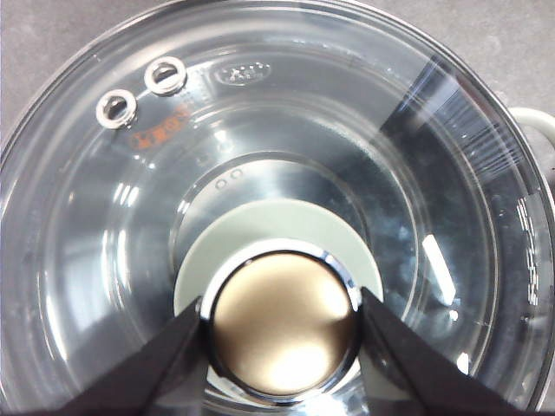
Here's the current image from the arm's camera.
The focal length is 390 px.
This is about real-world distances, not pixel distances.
What's the as-the-crow-flies distance from the spot at pixel x=238, y=234 to the spot at pixel x=8, y=344?
115 mm.
depth of the spot at pixel x=238, y=234
132 mm.
Less than 81 mm from the camera: is that where the spot at pixel x=61, y=320 is? Yes or no?
No.
